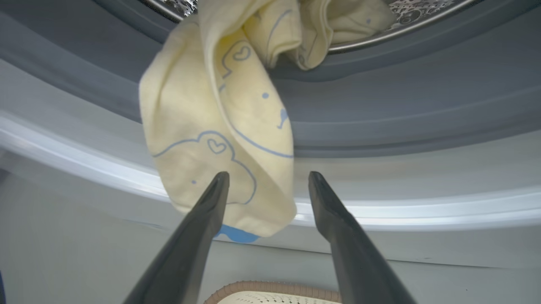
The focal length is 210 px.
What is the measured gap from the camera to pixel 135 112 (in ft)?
0.358

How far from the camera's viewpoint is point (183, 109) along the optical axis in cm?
10.5

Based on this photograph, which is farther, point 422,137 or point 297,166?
point 297,166

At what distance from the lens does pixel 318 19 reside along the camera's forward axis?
0.401ft

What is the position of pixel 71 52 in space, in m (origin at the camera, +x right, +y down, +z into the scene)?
(-0.090, -0.043, 0.089)

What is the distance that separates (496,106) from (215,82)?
11.8 cm

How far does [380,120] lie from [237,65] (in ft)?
0.249

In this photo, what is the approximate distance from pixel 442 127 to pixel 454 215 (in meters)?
0.093

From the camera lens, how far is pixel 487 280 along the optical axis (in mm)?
299

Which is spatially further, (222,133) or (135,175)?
(135,175)

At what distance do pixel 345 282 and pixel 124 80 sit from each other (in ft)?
0.419

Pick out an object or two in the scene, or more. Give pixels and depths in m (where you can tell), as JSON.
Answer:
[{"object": "clothes", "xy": [211, 126], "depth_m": 0.108}, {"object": "grey gasket", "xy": [401, 105]}]

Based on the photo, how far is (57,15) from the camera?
92 mm

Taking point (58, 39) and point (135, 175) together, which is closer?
point (58, 39)

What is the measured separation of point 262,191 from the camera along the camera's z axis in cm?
12.4

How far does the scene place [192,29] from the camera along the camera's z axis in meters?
0.114

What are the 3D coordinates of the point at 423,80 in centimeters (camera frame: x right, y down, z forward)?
(7.4, -3.2, 9.8)

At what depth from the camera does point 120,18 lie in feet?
0.413
